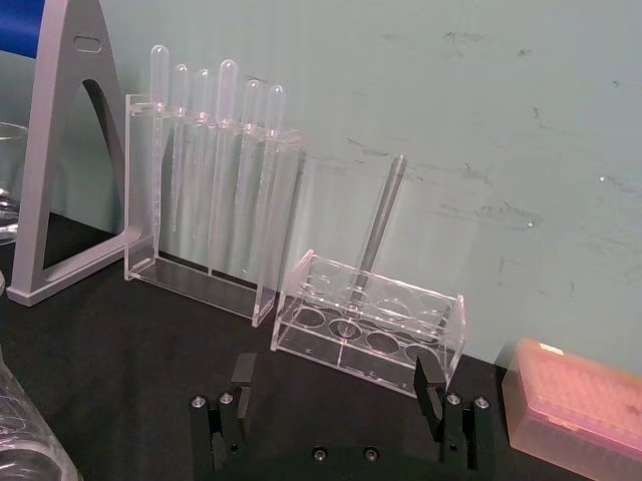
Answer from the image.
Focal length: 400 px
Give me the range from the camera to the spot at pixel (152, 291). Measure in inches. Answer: 15.8 in
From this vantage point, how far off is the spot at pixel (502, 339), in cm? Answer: 39.4 cm
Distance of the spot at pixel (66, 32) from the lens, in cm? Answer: 30.9 cm
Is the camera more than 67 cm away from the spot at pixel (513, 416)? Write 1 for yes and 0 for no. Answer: 0
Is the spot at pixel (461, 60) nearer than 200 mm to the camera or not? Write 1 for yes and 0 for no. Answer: 0
